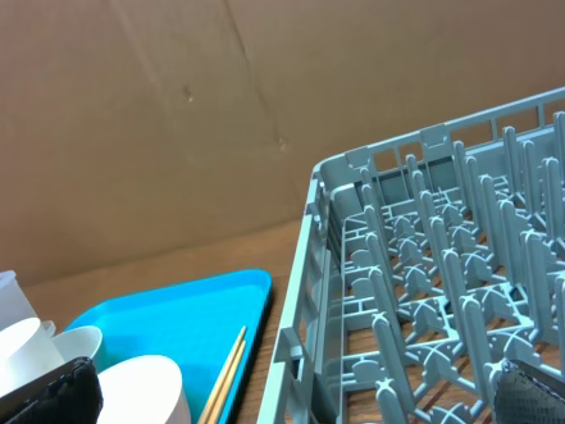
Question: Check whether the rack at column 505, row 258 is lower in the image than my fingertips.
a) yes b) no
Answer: b

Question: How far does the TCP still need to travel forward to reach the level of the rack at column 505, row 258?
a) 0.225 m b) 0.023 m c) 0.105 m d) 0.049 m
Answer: a

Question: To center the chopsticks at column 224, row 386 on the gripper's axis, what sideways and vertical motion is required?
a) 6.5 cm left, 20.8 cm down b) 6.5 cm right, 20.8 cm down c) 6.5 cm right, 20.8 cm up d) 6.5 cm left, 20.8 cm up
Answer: a

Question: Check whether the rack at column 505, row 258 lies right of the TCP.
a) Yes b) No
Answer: a

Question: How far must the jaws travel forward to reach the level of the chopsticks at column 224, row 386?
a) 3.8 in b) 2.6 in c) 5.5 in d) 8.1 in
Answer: d

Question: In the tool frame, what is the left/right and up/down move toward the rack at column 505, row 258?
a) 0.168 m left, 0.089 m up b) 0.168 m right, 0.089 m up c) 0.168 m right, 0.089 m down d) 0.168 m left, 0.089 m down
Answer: c

